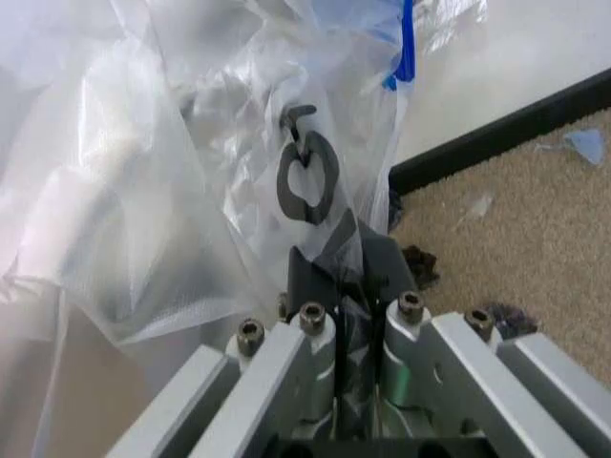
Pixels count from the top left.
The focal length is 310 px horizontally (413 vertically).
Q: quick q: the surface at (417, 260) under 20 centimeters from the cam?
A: No.
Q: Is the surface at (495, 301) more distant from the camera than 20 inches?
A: No.
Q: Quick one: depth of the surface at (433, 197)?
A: 48.2 centimeters.
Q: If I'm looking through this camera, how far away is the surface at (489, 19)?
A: 35.8 centimeters.
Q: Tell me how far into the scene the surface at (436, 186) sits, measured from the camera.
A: 48.7 centimeters.
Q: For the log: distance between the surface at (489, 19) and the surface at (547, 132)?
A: 18.7 centimeters.
